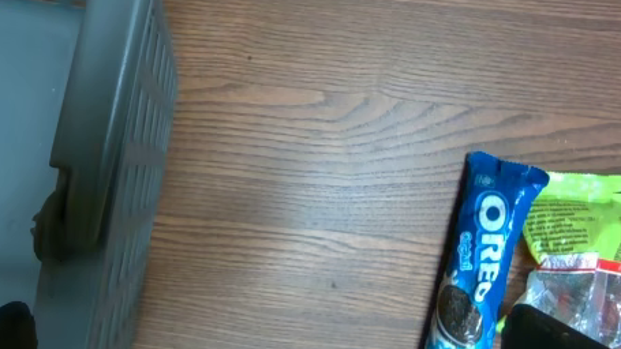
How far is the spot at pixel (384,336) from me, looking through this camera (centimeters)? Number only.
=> 40.0
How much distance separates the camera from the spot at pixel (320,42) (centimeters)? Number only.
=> 39.6
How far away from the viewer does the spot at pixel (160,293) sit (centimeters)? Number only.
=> 37.2
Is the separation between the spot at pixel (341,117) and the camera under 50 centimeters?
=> yes
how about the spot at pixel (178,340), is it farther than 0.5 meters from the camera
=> no
